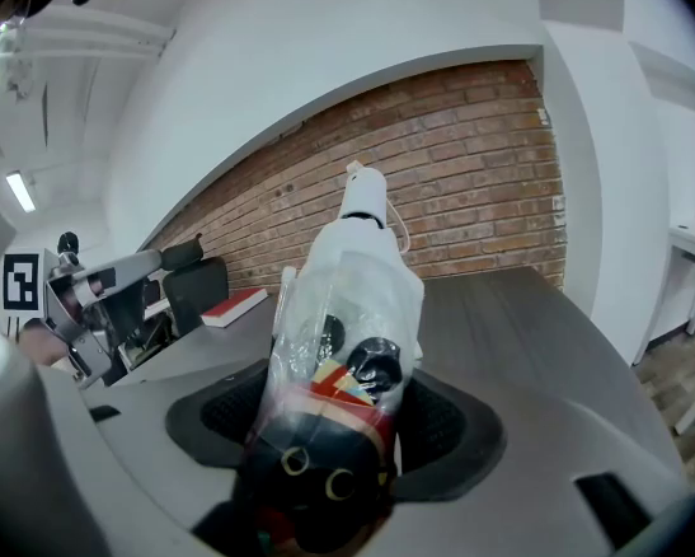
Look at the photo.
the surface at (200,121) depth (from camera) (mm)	650
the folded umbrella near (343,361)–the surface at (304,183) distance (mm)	862
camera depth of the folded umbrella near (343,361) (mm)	62
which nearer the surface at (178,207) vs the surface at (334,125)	surface at (334,125)
